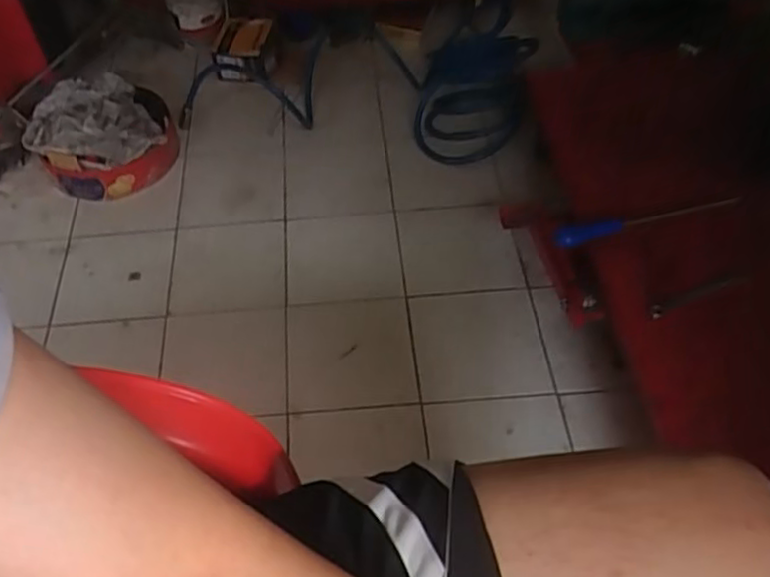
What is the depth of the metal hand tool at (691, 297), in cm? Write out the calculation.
Edges: (649, 314), (743, 275)
Real size parallel to the image plane ≈ 12.4 cm
Size in pixels = sqrt((743 - 649)^2 + (314 - 275)^2) = 102 px
Focal length ≈ 670 px
Depth = focal length * real size / size in pixels = 670 * 12.4 / 102 = 81.5 cm
